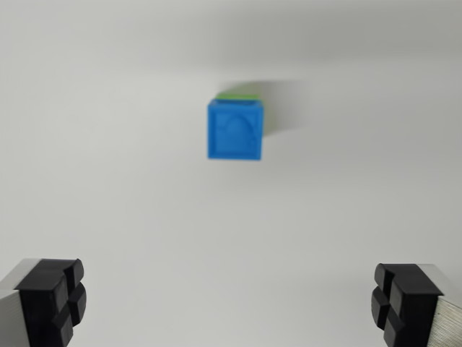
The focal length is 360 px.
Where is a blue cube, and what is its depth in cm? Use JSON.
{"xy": [234, 119], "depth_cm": 35.6}
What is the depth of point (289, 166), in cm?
47.5
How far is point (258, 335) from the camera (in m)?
0.552
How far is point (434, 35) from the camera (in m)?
0.426
